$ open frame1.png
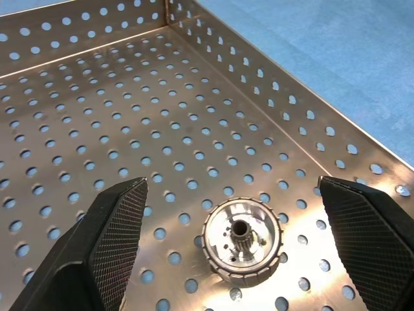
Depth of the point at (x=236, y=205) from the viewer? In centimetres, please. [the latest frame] I'd say 14.9 cm.
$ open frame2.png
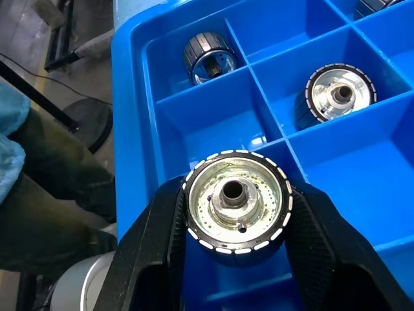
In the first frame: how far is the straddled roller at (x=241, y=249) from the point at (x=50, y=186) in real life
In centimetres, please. Estimated: 14.2 cm.
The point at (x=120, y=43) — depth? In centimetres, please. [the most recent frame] Roughly 17.0 cm from the viewpoint.
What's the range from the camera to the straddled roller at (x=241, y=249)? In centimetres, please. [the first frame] That's 13.7 cm.
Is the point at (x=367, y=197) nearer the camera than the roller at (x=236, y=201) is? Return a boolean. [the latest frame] False
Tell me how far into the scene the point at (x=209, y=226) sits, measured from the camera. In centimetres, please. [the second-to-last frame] Maybe 14.5 cm.
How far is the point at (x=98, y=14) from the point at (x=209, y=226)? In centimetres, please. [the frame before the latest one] Approximately 22.7 cm.
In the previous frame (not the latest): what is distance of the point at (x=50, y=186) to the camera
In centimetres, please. Approximately 18.4 cm.
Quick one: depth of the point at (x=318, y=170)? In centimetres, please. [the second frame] It's 13.8 cm away.
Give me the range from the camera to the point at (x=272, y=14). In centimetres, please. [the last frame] 16.7 cm or so.
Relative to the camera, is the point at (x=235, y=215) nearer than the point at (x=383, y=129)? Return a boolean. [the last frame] True
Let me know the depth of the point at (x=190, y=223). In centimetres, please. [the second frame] Somewhere near 8.2 cm.
